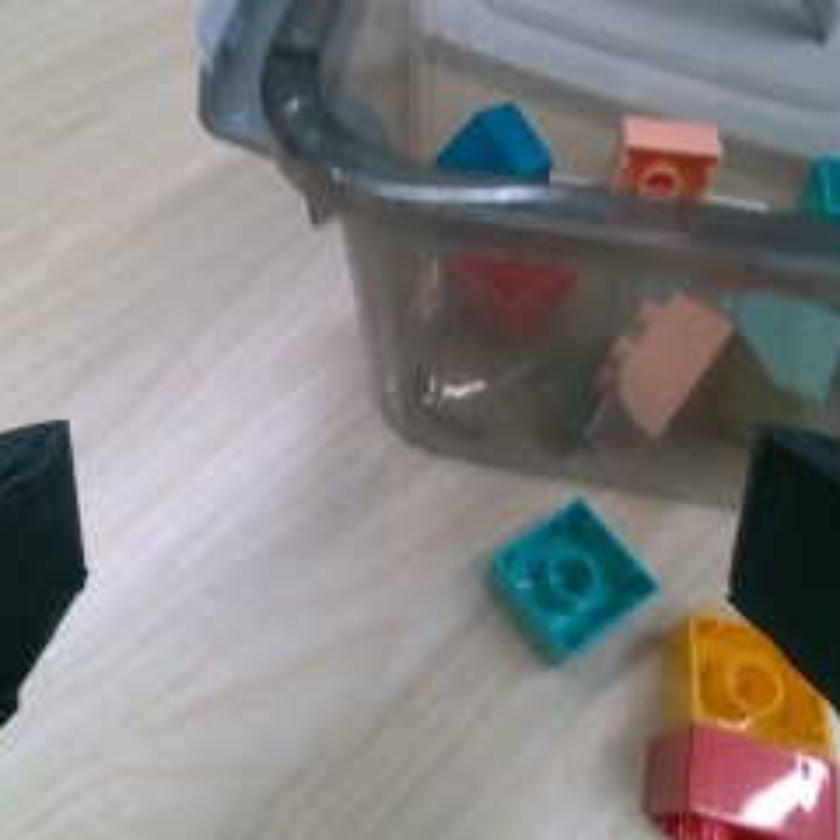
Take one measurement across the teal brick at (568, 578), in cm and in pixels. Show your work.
Real size ≈ 3.7 cm
Endpoints: (512, 622), (620, 539)
Apparent size = √((620 - 512)² + (622 - 539)²) = 136 px
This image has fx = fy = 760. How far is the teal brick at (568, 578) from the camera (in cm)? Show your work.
Depth = focal length · real size / apparent size = 760 · 3.7 / 136 = 20.7 cm
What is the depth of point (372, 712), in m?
0.209
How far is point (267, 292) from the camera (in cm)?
27.9
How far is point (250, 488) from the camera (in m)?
0.242
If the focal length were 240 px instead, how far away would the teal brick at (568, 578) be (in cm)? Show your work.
Depth = focal length · real size / apparent size = 240 · 3.7 / 136 = 6.5 cm
